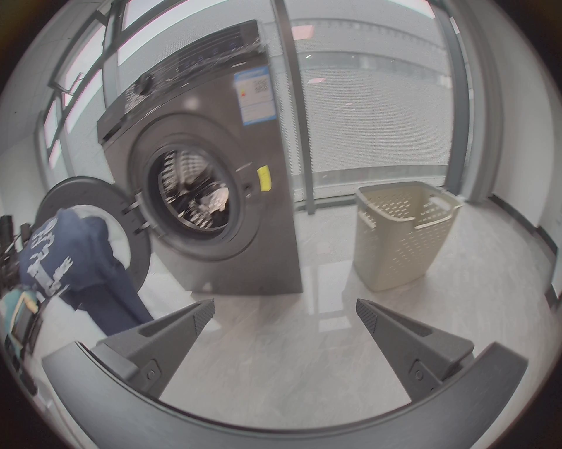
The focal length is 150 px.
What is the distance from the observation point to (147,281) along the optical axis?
0.776 metres

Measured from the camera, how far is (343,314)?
1.593 feet

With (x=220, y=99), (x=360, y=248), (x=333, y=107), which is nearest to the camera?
(x=220, y=99)

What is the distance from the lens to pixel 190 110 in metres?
0.252

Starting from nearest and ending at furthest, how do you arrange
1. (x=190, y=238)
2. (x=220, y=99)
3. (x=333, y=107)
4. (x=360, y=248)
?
(x=220, y=99) → (x=190, y=238) → (x=360, y=248) → (x=333, y=107)

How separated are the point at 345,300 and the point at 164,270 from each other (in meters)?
1.098

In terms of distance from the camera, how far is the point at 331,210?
112.6 centimetres

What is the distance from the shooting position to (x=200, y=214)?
58.1 cm

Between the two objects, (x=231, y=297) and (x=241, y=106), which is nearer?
(x=241, y=106)

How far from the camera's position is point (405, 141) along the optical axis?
0.907 metres

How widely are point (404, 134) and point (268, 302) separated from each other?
1474 mm

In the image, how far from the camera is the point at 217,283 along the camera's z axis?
57.5 cm

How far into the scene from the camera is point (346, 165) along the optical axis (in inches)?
41.59

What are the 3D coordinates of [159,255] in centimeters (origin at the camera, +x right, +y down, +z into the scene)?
(-50.5, 13.0, 51.6)

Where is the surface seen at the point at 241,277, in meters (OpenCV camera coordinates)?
(-0.148, 0.199, 0.539)

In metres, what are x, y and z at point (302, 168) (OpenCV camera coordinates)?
(0.136, -0.366, 0.962)

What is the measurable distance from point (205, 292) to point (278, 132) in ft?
2.329

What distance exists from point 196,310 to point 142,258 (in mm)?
534

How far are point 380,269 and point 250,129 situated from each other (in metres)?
0.567

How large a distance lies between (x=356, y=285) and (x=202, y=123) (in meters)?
0.745

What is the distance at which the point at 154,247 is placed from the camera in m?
0.491

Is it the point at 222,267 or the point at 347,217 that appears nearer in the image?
the point at 222,267
